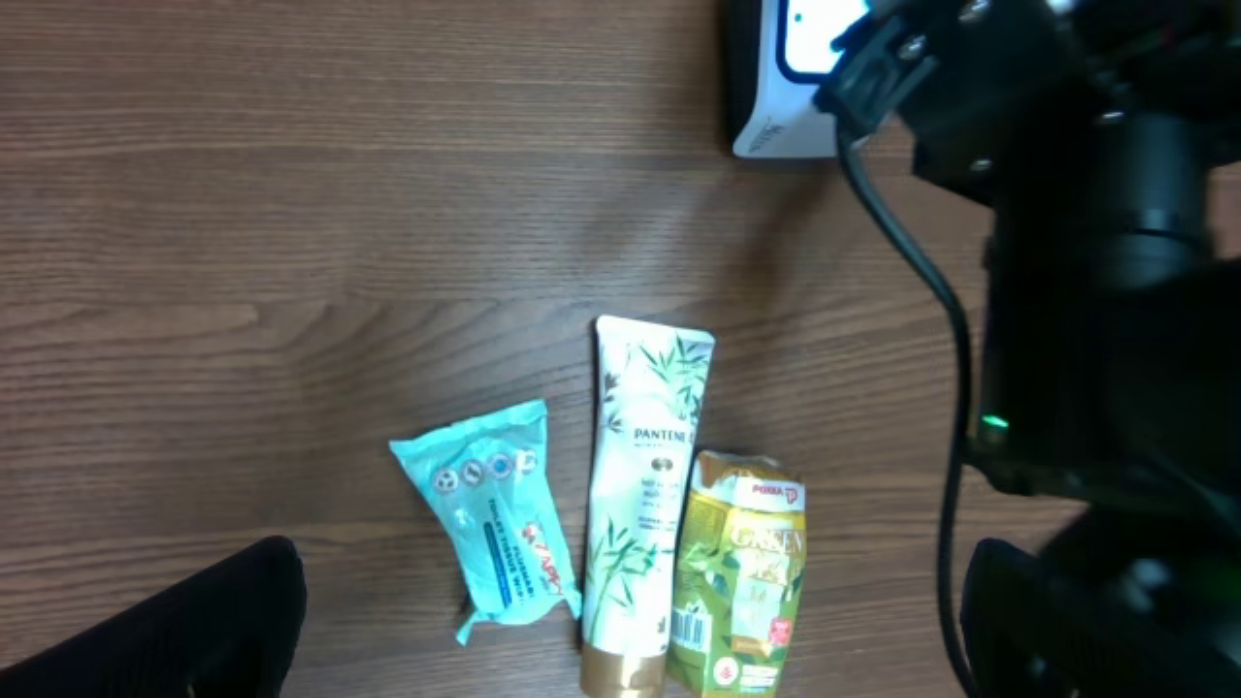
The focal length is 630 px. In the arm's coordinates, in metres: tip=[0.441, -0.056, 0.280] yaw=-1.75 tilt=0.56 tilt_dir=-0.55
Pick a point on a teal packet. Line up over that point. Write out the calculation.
Teal packet: at (476, 464)
Spot straight below the gripper: (514, 437)
Gap right in the picture ≈ -0.021 m
Gap up in the picture ≈ -0.014 m
Picture right, in the arm's axes = (cos(yaw), sin(yaw)) = (cos(-1.75), sin(-1.75)) = (-0.178, -0.984)
Picture up, in the arm's axes = (-sin(yaw), cos(yaw)) = (0.984, -0.178)
Move = gap right * picture right + gap up * picture up = -0.021 * (-0.178, -0.984) + (-0.014) * (0.984, -0.178) = (-0.010, 0.023) m
Target = tip + move = (0.441, -0.056) + (-0.010, 0.023) = (0.431, -0.033) m
Length of the move = sqrt((-0.010)^2 + 0.023^2) = 0.025 m
Lined up to begin with (within 0.02 m)? 0.025 >= 0.02, so no
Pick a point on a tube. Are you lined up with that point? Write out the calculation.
Tube: at (652, 355)
Spot straight below the gripper: (514, 437)
Gap right in the picture ≈ 0.080 m
Gap up in the picture ≈ 0.048 m
Picture right, in the arm's axes = (cos(yaw), sin(yaw)) = (cos(-1.75), sin(-1.75)) = (-0.178, -0.984)
Picture up, in the arm's axes = (-sin(yaw), cos(yaw)) = (0.984, -0.178)
Move = gap right * picture right + gap up * picture up = 0.080 * (-0.178, -0.984) + 0.048 * (0.984, -0.178) = (0.033, -0.087) m
Target = tip + move = (0.441, -0.056) + (0.033, -0.087) = (0.474, -0.143) m
Length of the move = sqrt(0.033^2 + (-0.087)^2) = 0.093 m
Lined up (within 0.02 m)? 0.093 >= 0.02, so no
